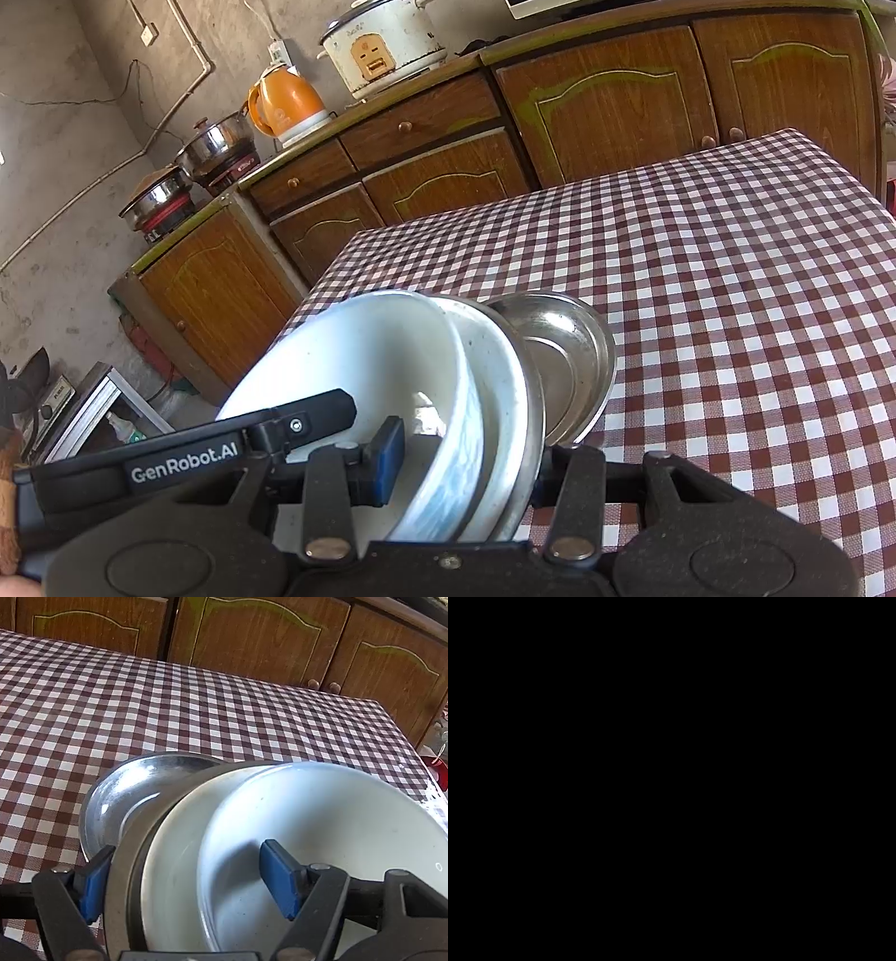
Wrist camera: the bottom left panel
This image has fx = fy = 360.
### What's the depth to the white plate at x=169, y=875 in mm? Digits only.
97

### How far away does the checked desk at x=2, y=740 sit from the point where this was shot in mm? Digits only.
367

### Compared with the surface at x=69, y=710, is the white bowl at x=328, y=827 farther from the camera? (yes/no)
No.

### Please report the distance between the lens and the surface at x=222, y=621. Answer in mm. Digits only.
711

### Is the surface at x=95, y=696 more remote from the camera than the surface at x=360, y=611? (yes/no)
No.

